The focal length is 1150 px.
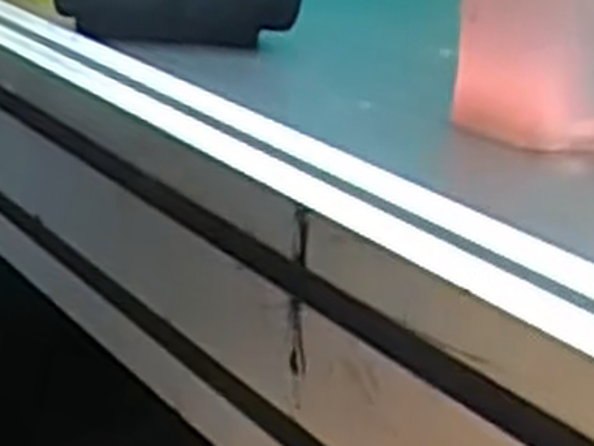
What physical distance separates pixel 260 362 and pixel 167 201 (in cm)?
5.5

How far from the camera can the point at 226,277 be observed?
311 mm

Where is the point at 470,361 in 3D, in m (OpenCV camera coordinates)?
(0.035, 0.028, 0.239)

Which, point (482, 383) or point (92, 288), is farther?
point (92, 288)

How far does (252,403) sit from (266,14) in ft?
0.76

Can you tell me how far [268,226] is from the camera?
289mm

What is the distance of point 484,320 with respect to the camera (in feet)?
0.78

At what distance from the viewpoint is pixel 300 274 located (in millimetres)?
282

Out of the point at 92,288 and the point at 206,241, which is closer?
the point at 206,241

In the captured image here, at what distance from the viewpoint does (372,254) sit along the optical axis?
0.26 metres

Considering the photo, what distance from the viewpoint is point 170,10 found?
48.7 centimetres

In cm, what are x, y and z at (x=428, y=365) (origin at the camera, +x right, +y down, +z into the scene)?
(2.8, 3.0, 24.9)

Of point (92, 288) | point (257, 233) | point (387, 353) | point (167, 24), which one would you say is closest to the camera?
point (387, 353)

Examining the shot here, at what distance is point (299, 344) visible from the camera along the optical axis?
0.933ft

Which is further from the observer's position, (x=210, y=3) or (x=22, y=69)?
(x=210, y=3)

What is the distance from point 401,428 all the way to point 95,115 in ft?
0.49

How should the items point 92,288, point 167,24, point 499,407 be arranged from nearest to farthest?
point 499,407, point 92,288, point 167,24

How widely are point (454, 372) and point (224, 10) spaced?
287 mm

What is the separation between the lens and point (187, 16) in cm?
48.8

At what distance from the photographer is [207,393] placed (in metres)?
0.32

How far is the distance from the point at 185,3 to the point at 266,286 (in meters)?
0.22

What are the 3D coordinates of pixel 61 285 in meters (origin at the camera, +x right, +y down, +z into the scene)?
(-0.080, 0.021, 0.388)
